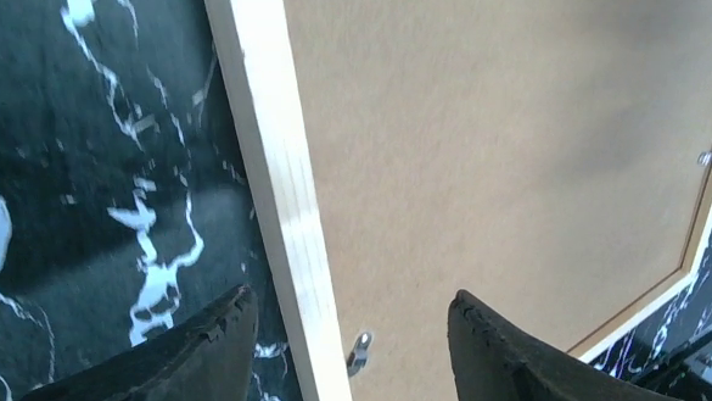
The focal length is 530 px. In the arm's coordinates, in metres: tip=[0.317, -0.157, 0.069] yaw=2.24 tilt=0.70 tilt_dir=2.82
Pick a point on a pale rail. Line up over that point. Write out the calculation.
Pale rail: at (279, 178)
Going straight down, the gripper lands at: (291, 242)
Gap right in the image ≈ -0.003 m
Gap up in the image ≈ 0.024 m
Image right, in the arm's axes = (cos(yaw), sin(yaw)) = (cos(2.24), sin(2.24)) = (-0.620, 0.784)
Image up, in the arm's axes = (-sin(yaw), cos(yaw)) = (-0.784, -0.620)
Move = gap right × image right + gap up × image up = -0.003 × (-0.620, 0.784) + 0.024 × (-0.784, -0.620) = (-0.017, -0.017) m
Goal = tip + move = (0.317, -0.157) + (-0.017, -0.017) = (0.300, -0.174) m
Distance to move = √((-0.017)² + (-0.017)²) = 0.024 m
Lined up already (within 0.02 m)? 0.024 ≥ 0.02, so no
